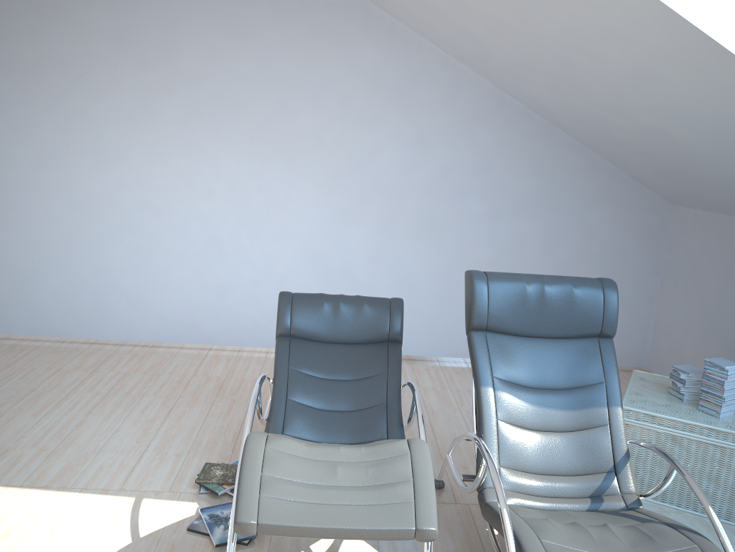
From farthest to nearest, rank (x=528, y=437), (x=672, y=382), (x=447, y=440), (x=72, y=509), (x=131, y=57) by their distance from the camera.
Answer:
(x=131, y=57)
(x=447, y=440)
(x=672, y=382)
(x=72, y=509)
(x=528, y=437)

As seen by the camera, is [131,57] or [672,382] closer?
[672,382]

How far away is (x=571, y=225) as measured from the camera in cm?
544

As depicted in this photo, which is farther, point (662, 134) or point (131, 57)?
point (131, 57)

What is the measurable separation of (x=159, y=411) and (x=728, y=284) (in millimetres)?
4097

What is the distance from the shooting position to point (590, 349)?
10.1ft

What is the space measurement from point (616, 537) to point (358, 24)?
4141 mm

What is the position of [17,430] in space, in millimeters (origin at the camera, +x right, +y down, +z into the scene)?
(-2106, 931, 3830)

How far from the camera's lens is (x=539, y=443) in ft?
9.40

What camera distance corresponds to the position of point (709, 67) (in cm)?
261

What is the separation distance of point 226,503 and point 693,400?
265cm

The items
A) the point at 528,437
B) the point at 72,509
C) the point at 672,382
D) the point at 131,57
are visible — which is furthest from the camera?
the point at 131,57

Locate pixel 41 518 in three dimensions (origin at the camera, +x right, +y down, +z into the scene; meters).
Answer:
(-1.53, 1.14, 2.99)

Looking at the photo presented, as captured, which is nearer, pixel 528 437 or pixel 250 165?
pixel 528 437

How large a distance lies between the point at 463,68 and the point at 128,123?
2.74 meters

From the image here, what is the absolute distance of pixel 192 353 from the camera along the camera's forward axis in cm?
541

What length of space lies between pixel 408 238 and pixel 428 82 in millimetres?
1280

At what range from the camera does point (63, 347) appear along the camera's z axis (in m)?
5.33

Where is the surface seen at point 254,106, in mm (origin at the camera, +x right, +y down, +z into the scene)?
(-912, -1370, 5138)

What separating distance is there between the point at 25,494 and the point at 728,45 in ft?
12.2

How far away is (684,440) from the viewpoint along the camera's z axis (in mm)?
3392

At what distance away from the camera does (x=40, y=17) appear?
494 cm

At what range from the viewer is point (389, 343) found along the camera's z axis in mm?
3638
